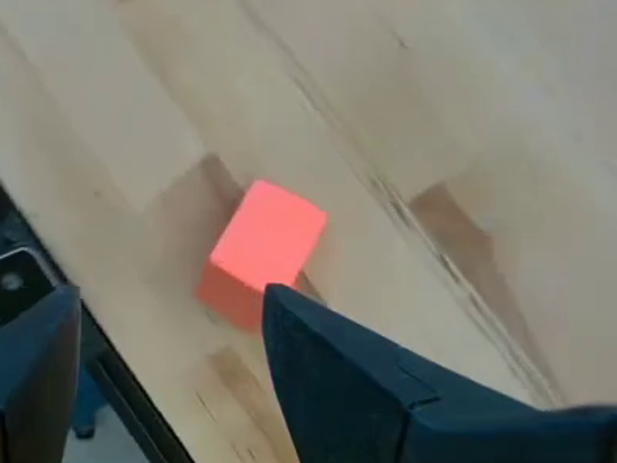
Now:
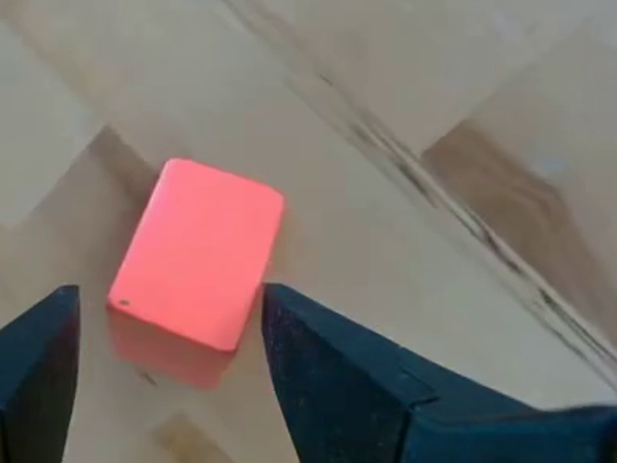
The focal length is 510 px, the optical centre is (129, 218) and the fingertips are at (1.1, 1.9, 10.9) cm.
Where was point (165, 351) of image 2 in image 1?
[229, 298]
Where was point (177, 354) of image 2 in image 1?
[237, 300]
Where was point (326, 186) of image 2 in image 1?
[348, 212]
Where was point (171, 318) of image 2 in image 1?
[248, 278]
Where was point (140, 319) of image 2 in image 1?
[229, 275]
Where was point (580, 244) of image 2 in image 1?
[497, 271]
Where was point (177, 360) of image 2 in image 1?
[235, 305]
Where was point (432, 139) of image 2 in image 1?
[417, 192]
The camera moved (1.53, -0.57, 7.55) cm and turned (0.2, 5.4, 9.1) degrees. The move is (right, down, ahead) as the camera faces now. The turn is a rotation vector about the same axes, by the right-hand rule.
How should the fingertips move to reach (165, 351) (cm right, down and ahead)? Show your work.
Match in image 1: (229, 298)
Lens distortion: small
Corrected for the turn = (229, 298) rotated by (-0.2, -5.4, -9.1) degrees = (191, 286)
Parallax in y = 286 − 351 = -65 px
Pixels from centre = 286 − 218 = 68 px
Depth = (focal length × move down − pixels from centre × move ahead) ÷ parallax = (510 × (-0.57) − 68 × 7.55) ÷ (-65) = (-290.7 − 513.4) ÷ (-65) = -804.1 ÷ (-65) = 12.4 cm
Right of the camera = (x − centre x) × depth ÷ focal length = (165 − 129) × 12.4 ÷ 510 = 0.9 cm
Down from the camera = (y − centre y) × depth ÷ focal length = (351 − 218) × 12.4 ÷ 510 = 3.2 cm
Offset = (right, down, depth) − fingertips = (0.9, 3.2, 12.4) − (1.1, 1.9, 10.9) = (-0.2, 1.3, 1.5) cm
Between the fingers? no
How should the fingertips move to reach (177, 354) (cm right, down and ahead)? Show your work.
Match in image 1: (237, 300)
Lens distortion: small
Corrected for the turn = (237, 300) rotated by (-0.2, -5.4, -9.1) degrees = (199, 286)
Parallax in y = 286 − 354 = -68 px
Pixels from centre = 286 − 218 = 68 px
Depth = (focal length × move down − pixels from centre × move ahead) ÷ parallax = (510 × (-0.57) − 68 × 7.55) ÷ (-68) = (-290.7 − 513.4) ÷ (-68) = -804.1 ÷ (-68) = 11.8 cm
Right of the camera = (x − centre x) × depth ÷ focal length = (177 − 129) × 11.8 ÷ 510 = 1.1 cm
Down from the camera = (y − centre y) × depth ÷ focal length = (354 − 218) × 11.8 ÷ 510 = 3.1 cm
Offset = (right, down, depth) − fingertips = (1.1, 3.1, 11.8) − (1.1, 1.9, 10.9) = (0.0, 1.2, 0.9) cm
Between the fingers? maybe
